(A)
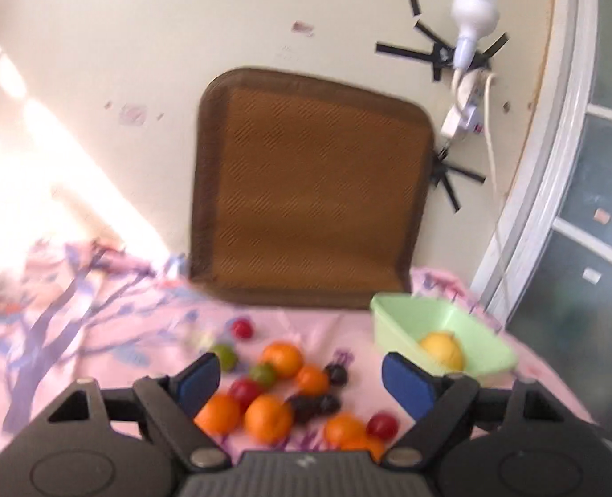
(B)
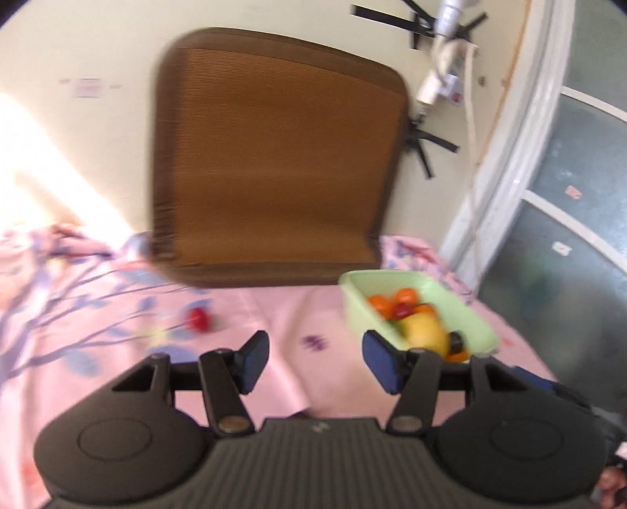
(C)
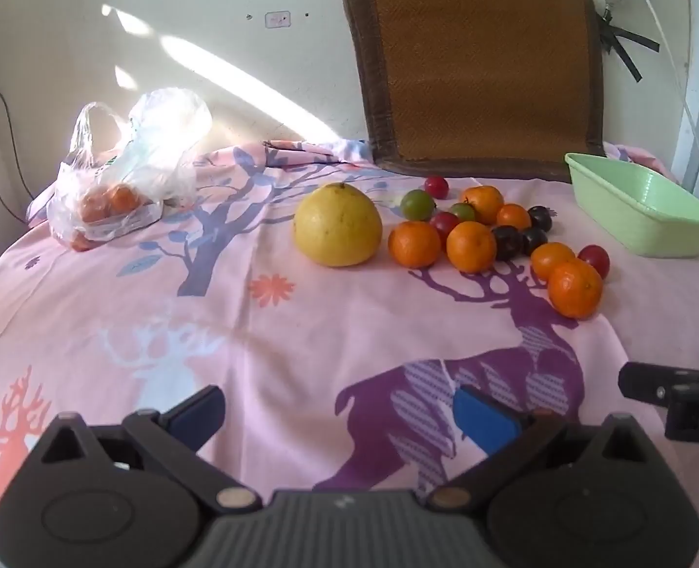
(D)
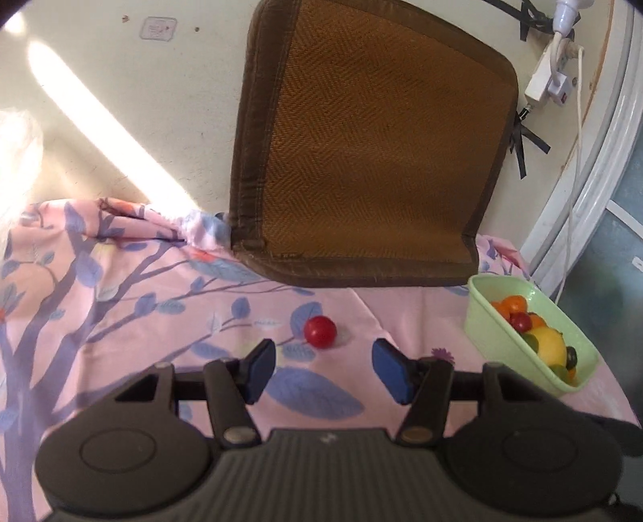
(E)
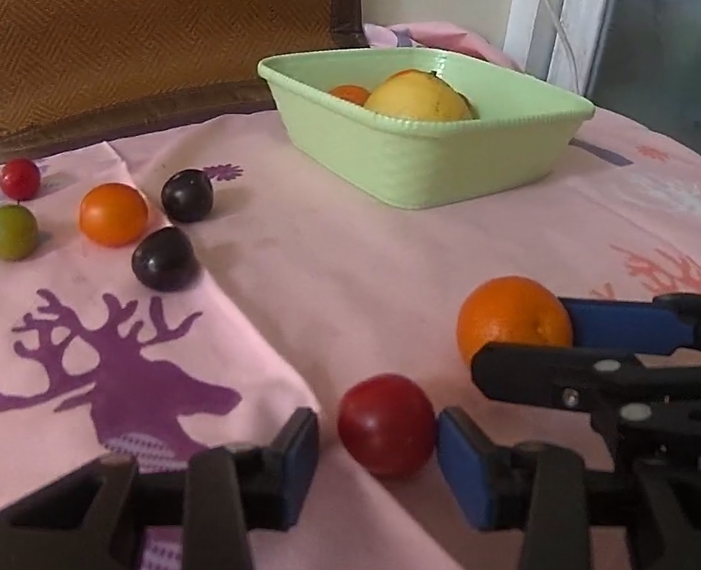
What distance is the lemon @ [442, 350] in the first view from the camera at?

~33.6 cm

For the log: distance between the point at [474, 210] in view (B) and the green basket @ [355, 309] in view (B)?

~47.4 cm

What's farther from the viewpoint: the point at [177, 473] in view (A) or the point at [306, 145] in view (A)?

the point at [306, 145] in view (A)

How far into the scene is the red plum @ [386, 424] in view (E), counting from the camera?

~14.3 cm

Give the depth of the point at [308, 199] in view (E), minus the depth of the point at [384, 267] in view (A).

-29.3 cm

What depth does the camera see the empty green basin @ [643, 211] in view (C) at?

~23.7 cm

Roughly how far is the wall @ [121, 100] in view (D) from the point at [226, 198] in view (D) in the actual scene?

~16.8 cm

